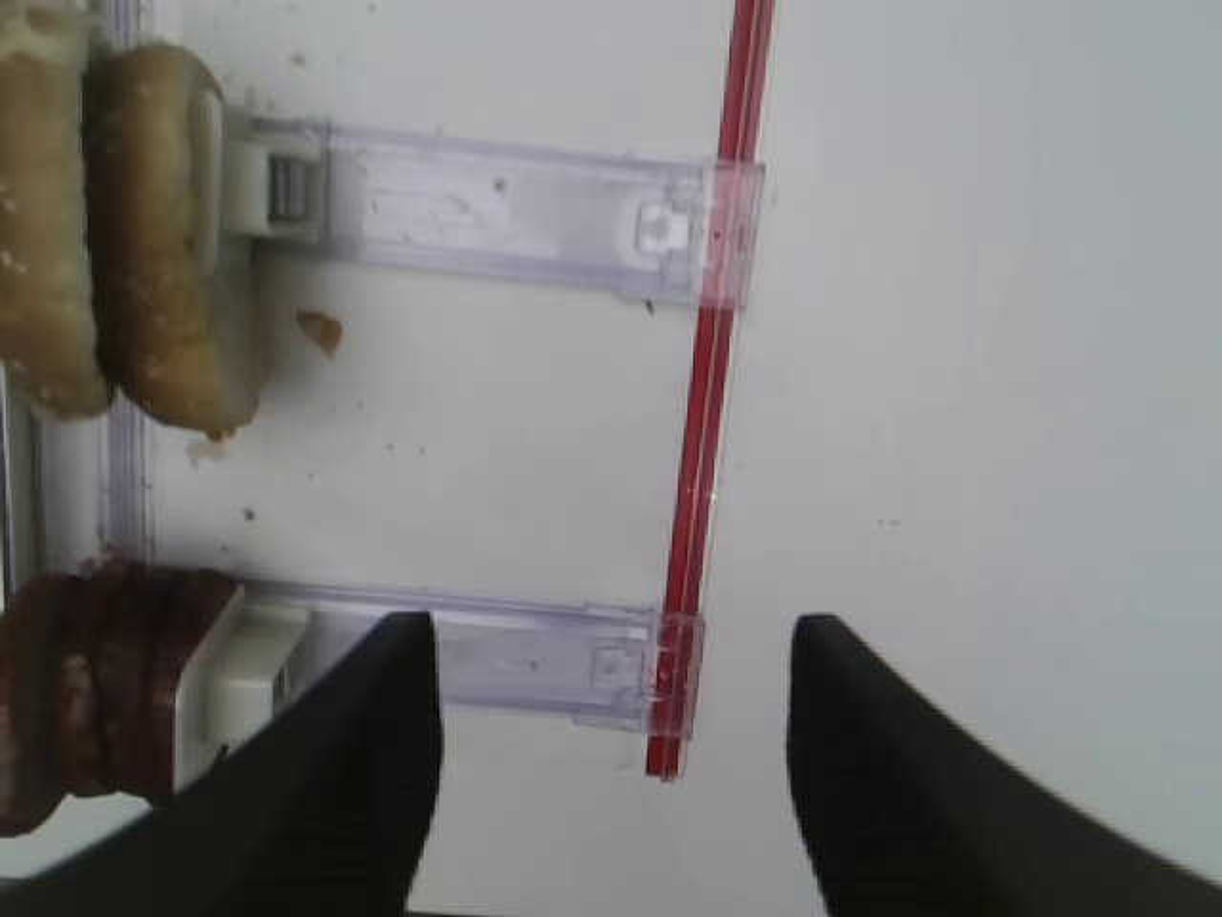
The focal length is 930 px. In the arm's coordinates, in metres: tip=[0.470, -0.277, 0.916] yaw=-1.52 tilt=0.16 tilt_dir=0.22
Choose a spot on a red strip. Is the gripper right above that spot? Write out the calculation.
Red strip: at (707, 402)
Going straight down, the gripper lands at: (625, 426)
Error right in the image ≈ 0.023 m
Error up in the image ≈ 0.008 m
Image right, in the arm's axes = (cos(yaw), sin(yaw)) = (cos(-1.52), sin(-1.52)) = (0.051, -0.999)
Image up, in the arm's axes = (-sin(yaw), cos(yaw)) = (0.999, 0.051)
Move = error right × image right + error up × image up = 0.023 × (0.051, -0.999) + 0.008 × (0.999, 0.051) = (0.009, -0.023) m
Target = tip + move = (0.470, -0.277) + (0.009, -0.023) = (0.479, -0.300) m
Distance to move = √(0.009² + (-0.023)²) = 0.025 m
Lined up (within 0.02 m)? 0.025 ≥ 0.02, so no
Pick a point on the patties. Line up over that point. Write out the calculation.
Patties: at (86, 690)
Going straight down, the gripper lands at: (625, 426)
Error right in the image ≈ -0.126 m
Error up in the image ≈ -0.052 m
Image right, in the arm's axes = (cos(yaw), sin(yaw)) = (cos(-1.52), sin(-1.52)) = (0.051, -0.999)
Image up, in the arm's axes = (-sin(yaw), cos(yaw)) = (0.999, 0.051)
Move = error right × image right + error up × image up = -0.126 × (0.051, -0.999) + (-0.052) × (0.999, 0.051) = (-0.058, 0.123) m
Target = tip + move = (0.470, -0.277) + (-0.058, 0.123) = (0.412, -0.154) m
Distance to move = √((-0.058)² + 0.123²) = 0.136 m
Already lined up (within 0.02 m)? 0.136 ≥ 0.02, so no
